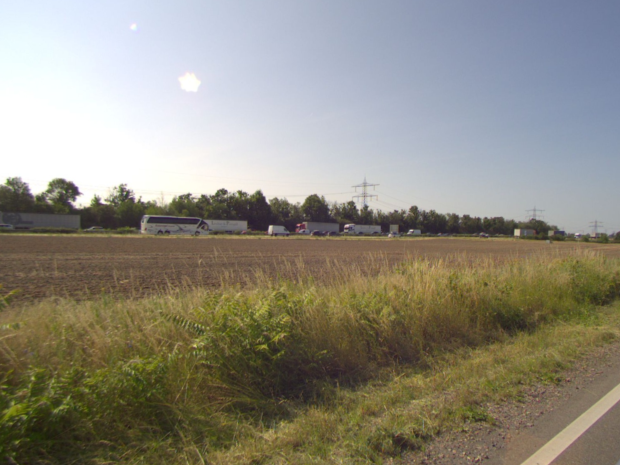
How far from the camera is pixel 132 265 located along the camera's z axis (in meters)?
16.4

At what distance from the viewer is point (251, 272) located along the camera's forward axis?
1530 centimetres

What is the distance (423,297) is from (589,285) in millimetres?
6507

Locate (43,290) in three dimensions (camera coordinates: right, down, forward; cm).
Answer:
(-603, 126, 952)

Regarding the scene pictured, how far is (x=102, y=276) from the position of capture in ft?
41.8

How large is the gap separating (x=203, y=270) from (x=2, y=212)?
280 feet

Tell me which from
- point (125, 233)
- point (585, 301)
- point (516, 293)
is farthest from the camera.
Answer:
point (125, 233)

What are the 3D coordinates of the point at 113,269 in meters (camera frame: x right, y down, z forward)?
(-6.91, 1.25, 14.74)

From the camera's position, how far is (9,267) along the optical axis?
46.8 feet

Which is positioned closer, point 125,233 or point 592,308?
point 592,308

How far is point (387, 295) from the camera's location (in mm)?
6472

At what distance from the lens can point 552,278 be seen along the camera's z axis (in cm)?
964

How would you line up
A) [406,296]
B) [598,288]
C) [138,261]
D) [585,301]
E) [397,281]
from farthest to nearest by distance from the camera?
[138,261]
[598,288]
[585,301]
[397,281]
[406,296]

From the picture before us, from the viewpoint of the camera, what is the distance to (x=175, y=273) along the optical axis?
46.7ft

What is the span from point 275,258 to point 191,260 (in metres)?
5.23

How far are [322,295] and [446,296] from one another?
2013mm

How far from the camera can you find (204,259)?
71.5ft

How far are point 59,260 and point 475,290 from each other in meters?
17.3

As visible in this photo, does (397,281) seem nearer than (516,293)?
Yes

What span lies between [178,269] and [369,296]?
10456mm

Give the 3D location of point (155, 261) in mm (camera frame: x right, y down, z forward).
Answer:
(-7068, 1274, 19141)

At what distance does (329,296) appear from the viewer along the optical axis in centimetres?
701

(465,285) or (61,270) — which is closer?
(465,285)
